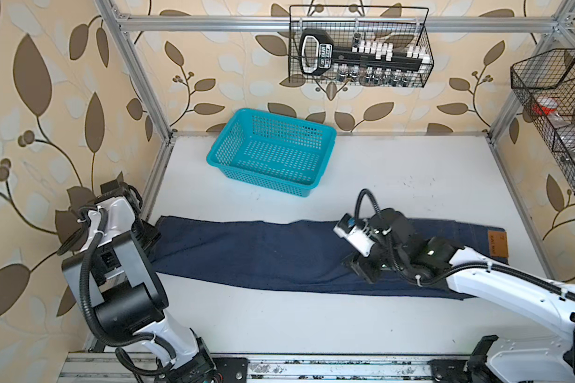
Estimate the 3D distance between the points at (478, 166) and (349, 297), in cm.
64.4
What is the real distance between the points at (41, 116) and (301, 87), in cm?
68.1
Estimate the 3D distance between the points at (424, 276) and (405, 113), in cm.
73.4
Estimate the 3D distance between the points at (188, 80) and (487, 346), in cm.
104.7
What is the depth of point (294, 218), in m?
1.004
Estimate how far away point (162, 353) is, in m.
0.573
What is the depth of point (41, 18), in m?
0.695
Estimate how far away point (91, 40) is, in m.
0.858
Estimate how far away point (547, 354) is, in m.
0.522
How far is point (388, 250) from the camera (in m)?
0.653
